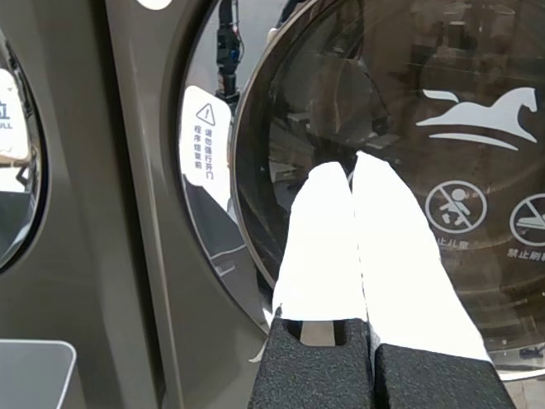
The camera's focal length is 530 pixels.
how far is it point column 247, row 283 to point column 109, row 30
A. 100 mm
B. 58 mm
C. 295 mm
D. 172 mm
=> C. 295 mm
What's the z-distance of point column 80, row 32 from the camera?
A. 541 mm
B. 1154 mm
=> A. 541 mm
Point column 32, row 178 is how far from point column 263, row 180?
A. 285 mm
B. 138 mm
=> A. 285 mm
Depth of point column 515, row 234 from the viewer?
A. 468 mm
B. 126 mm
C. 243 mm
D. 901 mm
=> A. 468 mm
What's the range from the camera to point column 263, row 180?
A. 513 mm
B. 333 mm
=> A. 513 mm
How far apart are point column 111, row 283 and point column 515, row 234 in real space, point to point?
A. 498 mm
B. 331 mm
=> A. 498 mm
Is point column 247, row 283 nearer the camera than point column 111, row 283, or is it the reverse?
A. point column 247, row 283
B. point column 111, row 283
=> A. point column 247, row 283
